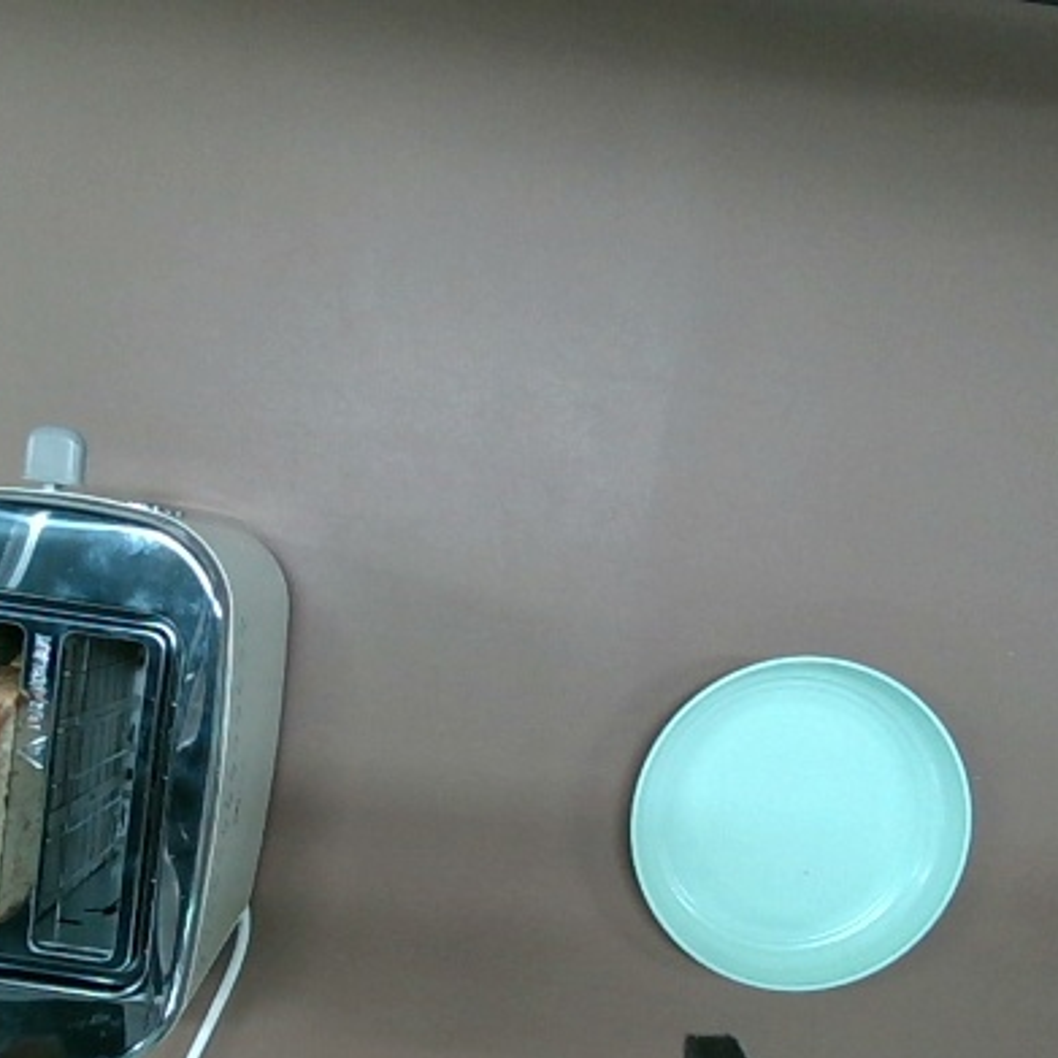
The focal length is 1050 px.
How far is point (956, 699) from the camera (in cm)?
62.3
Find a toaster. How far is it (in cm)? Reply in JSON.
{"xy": [96, 840], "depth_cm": 46.8}
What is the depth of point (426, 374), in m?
0.607
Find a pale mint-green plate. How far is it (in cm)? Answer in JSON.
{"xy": [799, 826], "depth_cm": 62.4}
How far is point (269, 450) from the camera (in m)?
0.611
